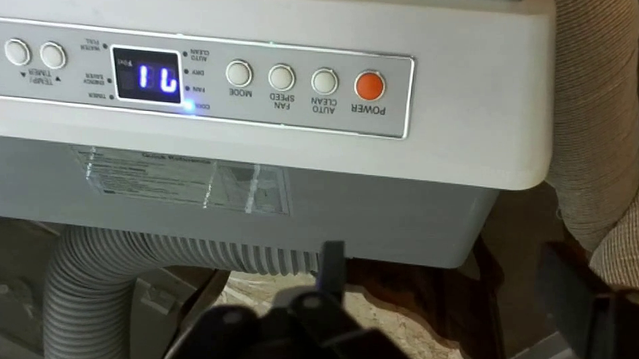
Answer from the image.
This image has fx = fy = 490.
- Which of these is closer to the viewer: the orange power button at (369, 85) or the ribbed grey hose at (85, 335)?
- Closer: the orange power button
